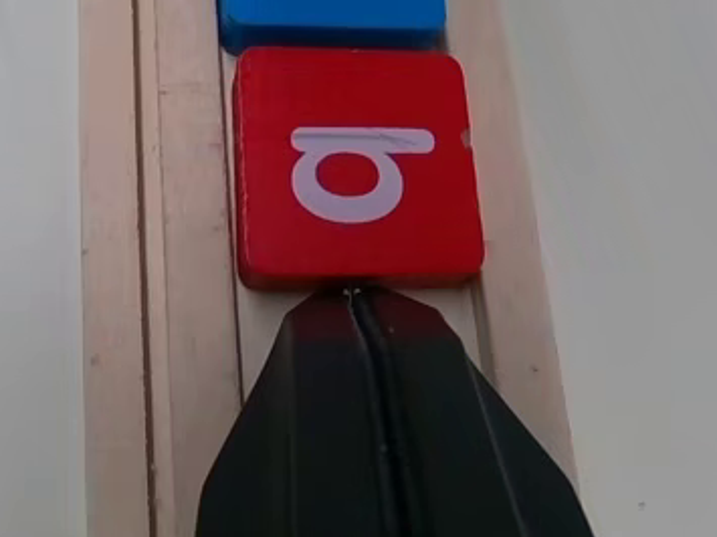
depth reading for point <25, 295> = 10.1 cm
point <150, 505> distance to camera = 8.7 cm
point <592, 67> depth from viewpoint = 12.9 cm
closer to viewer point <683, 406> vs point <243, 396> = point <243, 396>
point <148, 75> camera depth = 9.6 cm
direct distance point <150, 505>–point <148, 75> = 5.1 cm
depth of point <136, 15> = 9.7 cm
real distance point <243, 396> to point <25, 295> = 3.4 cm
